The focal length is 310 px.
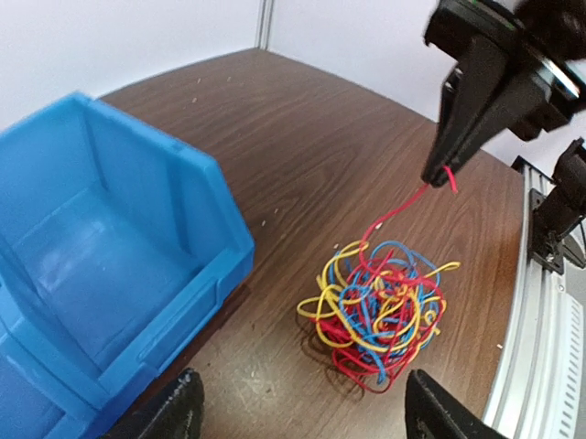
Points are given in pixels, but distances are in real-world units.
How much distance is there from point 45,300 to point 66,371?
14.0cm

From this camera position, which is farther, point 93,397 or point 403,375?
point 403,375

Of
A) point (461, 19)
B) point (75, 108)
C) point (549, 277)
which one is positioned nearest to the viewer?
point (461, 19)

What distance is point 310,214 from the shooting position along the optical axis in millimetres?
326

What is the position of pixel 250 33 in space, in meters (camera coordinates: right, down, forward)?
(-0.133, -0.516, 0.694)

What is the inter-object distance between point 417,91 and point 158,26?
0.564m

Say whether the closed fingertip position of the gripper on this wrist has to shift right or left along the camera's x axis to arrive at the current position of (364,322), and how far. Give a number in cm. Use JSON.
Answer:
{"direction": "right", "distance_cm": 4.2}

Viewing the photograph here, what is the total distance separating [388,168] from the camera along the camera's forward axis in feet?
1.342

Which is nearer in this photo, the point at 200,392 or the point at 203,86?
the point at 200,392

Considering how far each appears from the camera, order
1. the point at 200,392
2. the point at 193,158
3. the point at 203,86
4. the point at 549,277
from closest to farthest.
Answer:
the point at 200,392, the point at 193,158, the point at 549,277, the point at 203,86

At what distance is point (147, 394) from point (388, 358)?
17.2 cm

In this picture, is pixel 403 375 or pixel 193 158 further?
pixel 403 375

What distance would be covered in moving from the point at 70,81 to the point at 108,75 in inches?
3.18

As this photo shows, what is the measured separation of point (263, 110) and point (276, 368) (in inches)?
15.25

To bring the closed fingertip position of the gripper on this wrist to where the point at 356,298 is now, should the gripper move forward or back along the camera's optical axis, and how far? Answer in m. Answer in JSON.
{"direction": "forward", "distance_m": 0.115}

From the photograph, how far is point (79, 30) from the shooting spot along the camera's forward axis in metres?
0.355

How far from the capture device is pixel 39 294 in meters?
0.203

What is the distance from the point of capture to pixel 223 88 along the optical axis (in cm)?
50.5

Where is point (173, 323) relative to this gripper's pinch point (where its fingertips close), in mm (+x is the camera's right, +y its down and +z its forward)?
(-79, 5, 78)

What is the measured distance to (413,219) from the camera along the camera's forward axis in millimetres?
348

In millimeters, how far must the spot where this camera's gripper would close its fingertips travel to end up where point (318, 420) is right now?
130

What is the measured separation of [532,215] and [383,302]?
364 mm

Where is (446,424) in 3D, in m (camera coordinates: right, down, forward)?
(0.036, 0.049, 0.060)

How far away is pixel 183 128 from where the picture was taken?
0.400 m

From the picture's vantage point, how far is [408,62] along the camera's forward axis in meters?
0.574

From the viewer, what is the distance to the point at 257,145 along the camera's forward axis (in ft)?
1.297

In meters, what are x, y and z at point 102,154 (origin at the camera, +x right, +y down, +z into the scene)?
(-0.192, -0.072, 0.250)
